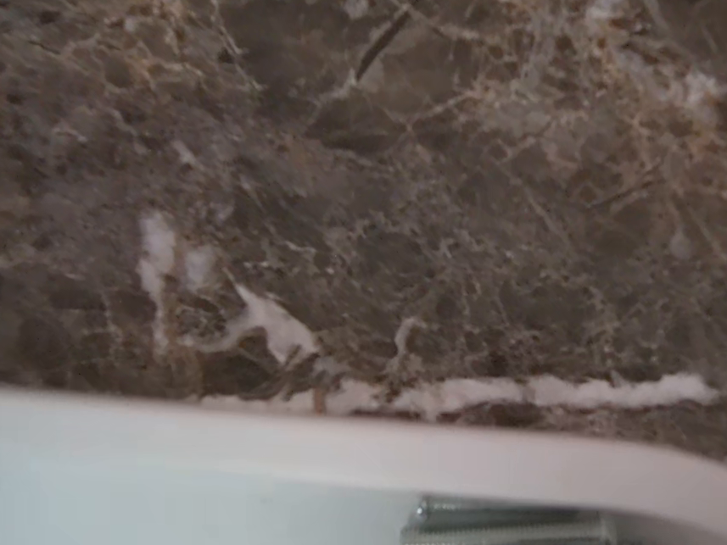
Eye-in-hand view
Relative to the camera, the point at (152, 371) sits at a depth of 14 cm.
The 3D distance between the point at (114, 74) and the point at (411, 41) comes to 6 cm.
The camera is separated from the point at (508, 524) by 11 cm.
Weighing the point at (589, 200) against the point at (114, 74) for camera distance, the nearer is the point at (589, 200).
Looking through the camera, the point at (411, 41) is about 13 cm away.
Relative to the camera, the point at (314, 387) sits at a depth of 13 cm.
